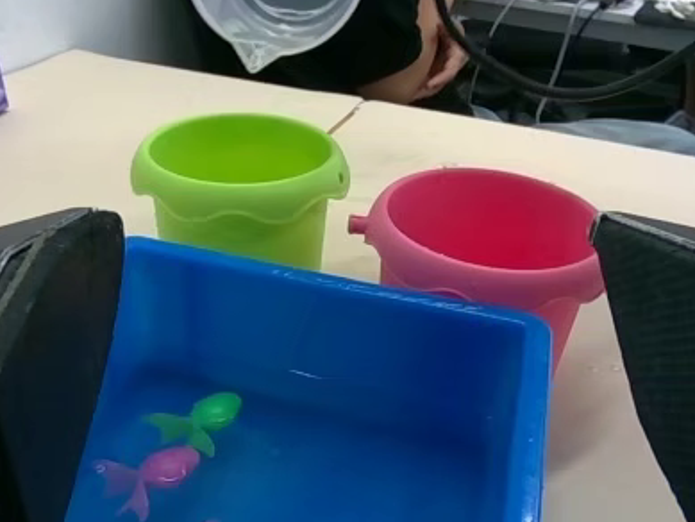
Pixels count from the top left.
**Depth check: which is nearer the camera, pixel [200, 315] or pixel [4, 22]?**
pixel [200, 315]

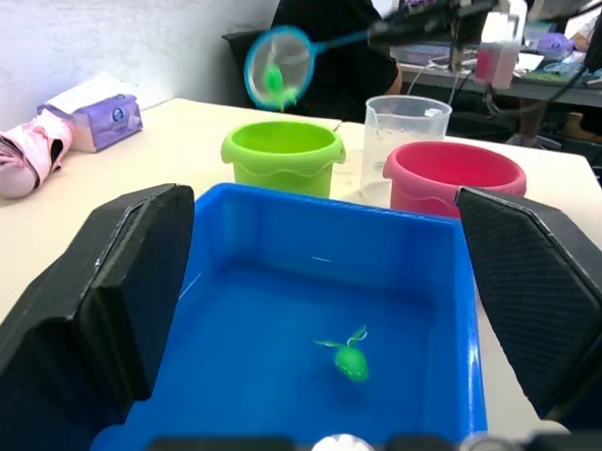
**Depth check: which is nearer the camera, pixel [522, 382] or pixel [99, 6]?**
pixel [522, 382]

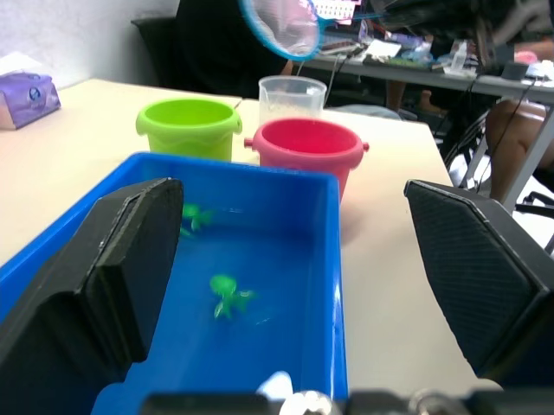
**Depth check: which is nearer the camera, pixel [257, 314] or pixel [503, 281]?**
pixel [503, 281]

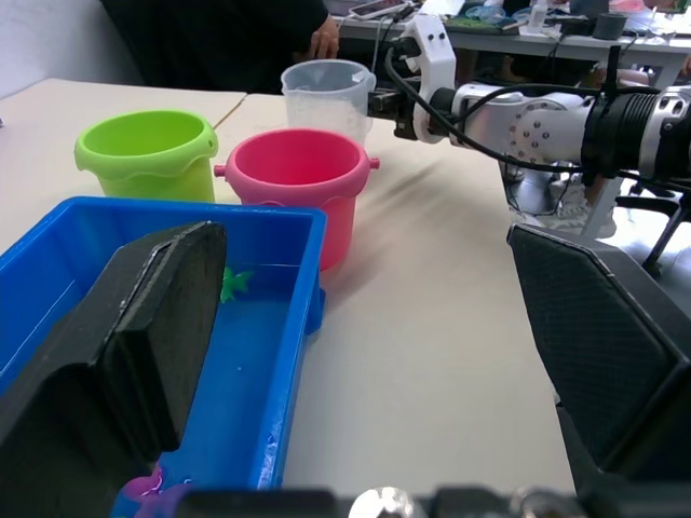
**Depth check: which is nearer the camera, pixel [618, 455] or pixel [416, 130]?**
pixel [618, 455]

